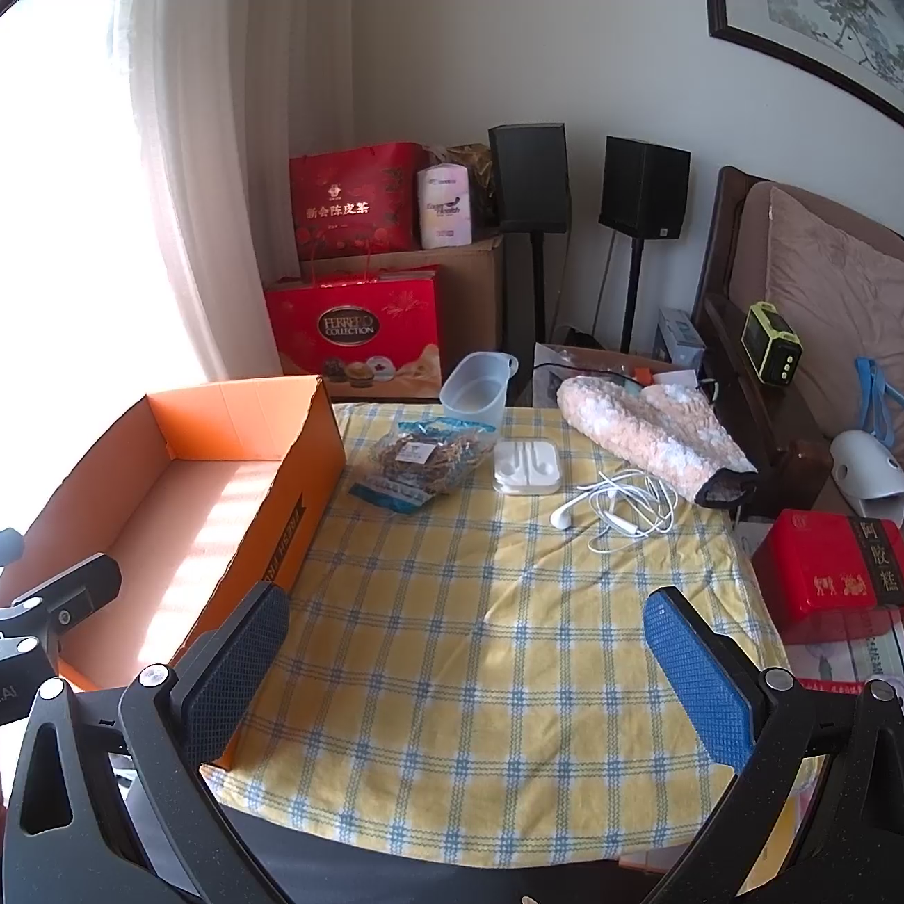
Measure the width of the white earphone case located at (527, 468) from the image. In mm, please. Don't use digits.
Fifty-eight millimetres

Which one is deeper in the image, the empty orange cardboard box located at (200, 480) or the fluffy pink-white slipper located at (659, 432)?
The empty orange cardboard box

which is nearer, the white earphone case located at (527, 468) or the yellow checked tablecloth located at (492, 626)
The yellow checked tablecloth

